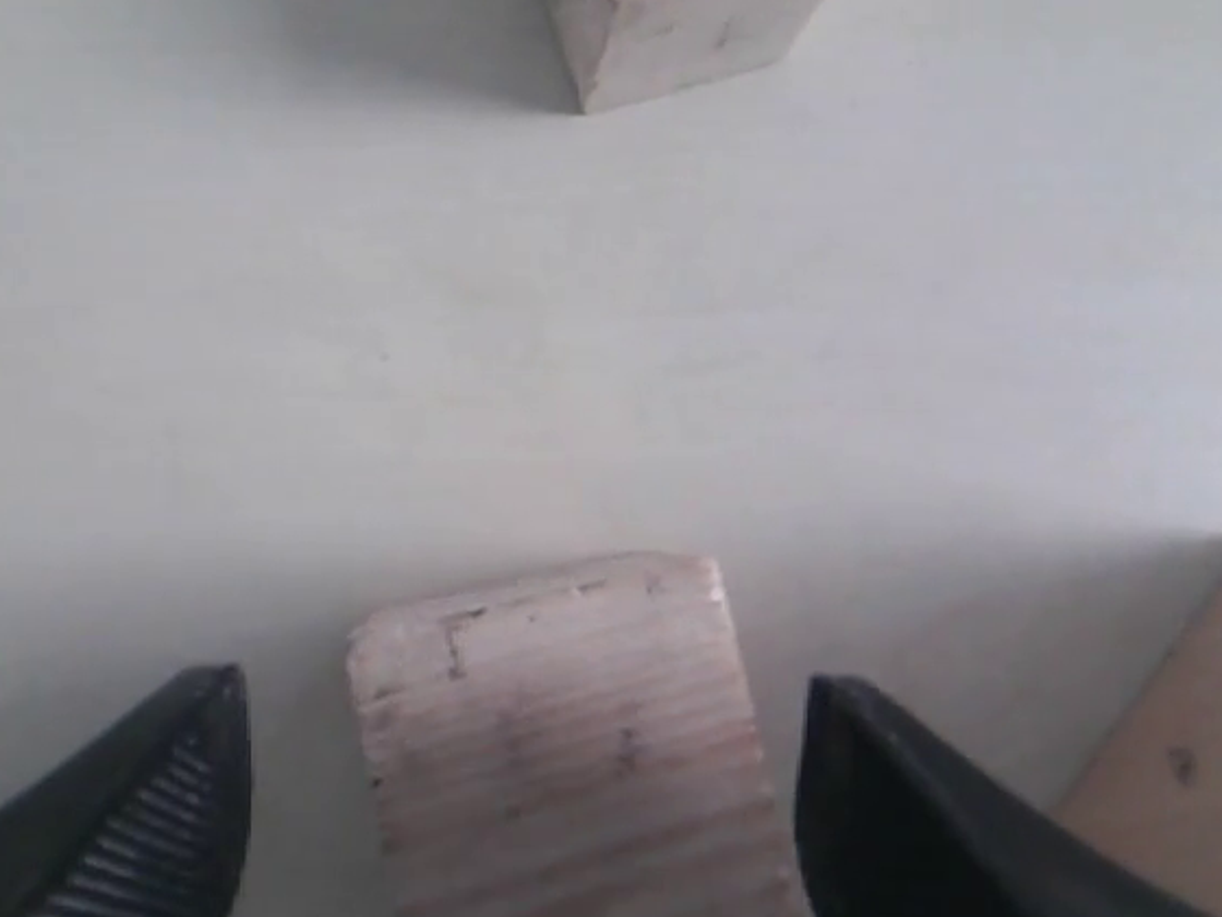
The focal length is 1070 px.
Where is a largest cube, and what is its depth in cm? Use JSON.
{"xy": [681, 33], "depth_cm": 17.1}
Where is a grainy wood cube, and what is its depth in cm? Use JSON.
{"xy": [577, 776], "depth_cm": 13.7}
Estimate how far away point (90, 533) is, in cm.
18.2
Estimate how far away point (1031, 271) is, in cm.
19.8
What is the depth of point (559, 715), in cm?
13.8
